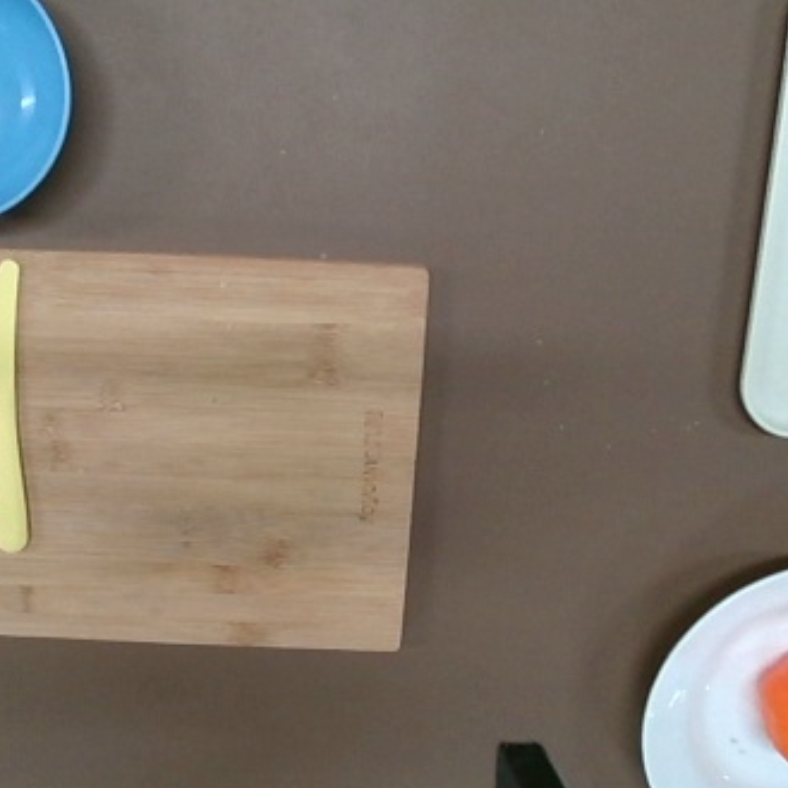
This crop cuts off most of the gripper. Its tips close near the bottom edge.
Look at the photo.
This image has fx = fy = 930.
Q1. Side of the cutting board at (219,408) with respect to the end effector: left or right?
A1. Left.

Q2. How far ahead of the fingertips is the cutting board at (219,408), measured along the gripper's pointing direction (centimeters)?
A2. 37.7 centimeters.

